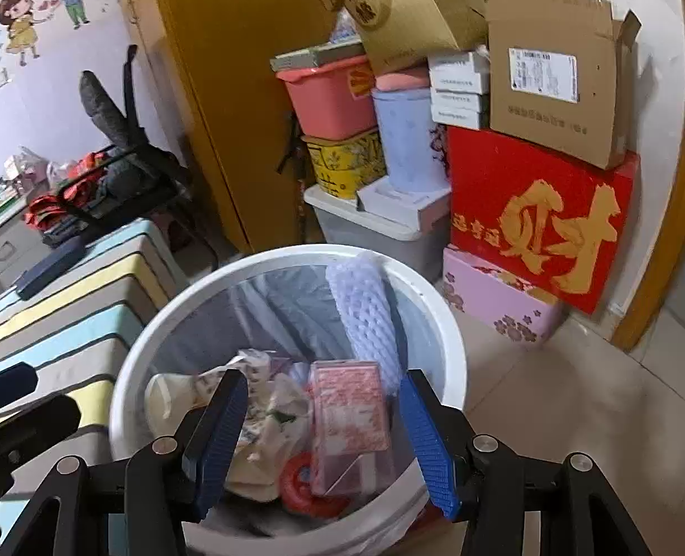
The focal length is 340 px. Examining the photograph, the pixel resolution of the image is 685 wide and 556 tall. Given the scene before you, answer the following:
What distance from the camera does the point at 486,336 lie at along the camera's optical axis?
2.627 feet

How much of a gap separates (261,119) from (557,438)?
1063mm

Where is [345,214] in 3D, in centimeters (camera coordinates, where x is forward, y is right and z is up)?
(88.2, 0.9, 16.4)

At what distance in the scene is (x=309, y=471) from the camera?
18.2 cm

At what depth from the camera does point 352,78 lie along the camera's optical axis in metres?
0.725

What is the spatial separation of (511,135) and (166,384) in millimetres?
632

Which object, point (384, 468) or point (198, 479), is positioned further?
point (384, 468)

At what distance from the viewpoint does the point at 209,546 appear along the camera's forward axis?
0.116 meters

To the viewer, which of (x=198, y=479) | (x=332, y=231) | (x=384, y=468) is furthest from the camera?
(x=332, y=231)

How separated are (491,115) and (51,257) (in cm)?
77.9

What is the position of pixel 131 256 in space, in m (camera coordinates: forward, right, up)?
(0.374, -0.265, 0.030)

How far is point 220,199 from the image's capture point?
0.976 metres

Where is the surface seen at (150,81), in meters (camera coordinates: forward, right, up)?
(0.989, -0.704, 0.753)

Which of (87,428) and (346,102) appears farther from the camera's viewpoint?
(346,102)

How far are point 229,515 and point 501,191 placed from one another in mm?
673

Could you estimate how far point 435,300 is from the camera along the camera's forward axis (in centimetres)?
21.4

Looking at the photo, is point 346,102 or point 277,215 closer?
point 346,102

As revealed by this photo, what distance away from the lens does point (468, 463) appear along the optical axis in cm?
6.9

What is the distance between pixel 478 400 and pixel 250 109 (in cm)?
91.4

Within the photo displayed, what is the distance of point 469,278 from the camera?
0.786 metres

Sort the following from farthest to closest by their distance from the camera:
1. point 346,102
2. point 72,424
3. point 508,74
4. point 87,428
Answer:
point 346,102 → point 508,74 → point 87,428 → point 72,424

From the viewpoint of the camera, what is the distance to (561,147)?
0.439m

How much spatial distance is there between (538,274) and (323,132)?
618 mm
